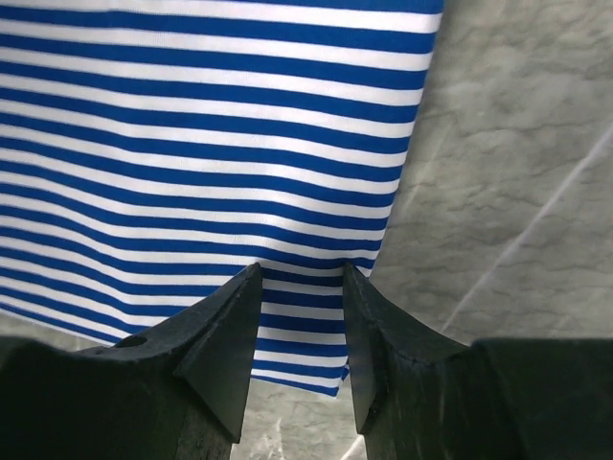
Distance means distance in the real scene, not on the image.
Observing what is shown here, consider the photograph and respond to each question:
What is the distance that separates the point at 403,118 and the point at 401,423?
0.092 metres

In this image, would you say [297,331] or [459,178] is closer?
[459,178]

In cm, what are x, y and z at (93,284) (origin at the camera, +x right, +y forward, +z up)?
(-10.3, 17.4, -2.6)

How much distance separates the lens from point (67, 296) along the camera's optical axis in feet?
0.592

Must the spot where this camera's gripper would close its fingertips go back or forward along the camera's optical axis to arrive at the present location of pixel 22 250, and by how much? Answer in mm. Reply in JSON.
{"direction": "forward", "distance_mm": 26}

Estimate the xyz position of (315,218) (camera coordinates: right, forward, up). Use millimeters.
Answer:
(1, 140, 3)

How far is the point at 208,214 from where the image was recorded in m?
0.149

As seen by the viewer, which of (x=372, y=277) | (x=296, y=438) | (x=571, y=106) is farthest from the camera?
(x=296, y=438)

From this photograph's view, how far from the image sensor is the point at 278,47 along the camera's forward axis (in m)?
0.121

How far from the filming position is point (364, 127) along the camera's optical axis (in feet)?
0.408

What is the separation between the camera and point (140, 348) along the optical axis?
0.070 meters

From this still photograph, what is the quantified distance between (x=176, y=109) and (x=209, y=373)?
9.7 centimetres

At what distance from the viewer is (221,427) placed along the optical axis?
0.291ft

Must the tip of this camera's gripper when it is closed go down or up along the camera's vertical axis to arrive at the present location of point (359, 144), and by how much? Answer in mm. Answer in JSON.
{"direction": "up", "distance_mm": 47}

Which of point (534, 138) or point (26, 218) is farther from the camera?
point (26, 218)

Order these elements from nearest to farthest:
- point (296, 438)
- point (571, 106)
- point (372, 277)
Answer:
point (571, 106), point (372, 277), point (296, 438)

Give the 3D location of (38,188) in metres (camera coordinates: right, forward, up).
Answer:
(-0.119, 0.161, 0.017)

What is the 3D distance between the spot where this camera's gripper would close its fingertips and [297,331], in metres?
0.027

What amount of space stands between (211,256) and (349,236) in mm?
58

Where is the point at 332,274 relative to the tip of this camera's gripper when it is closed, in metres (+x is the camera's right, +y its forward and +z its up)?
(0.013, -0.001, 0.000)

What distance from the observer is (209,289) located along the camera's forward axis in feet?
0.530

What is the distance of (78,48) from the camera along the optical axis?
0.446 ft

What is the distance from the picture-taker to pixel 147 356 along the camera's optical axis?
6.2cm

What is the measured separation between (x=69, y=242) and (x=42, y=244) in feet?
0.050

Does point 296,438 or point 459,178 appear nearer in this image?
point 459,178

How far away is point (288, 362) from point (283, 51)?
0.409 ft

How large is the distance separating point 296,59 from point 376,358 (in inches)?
3.80
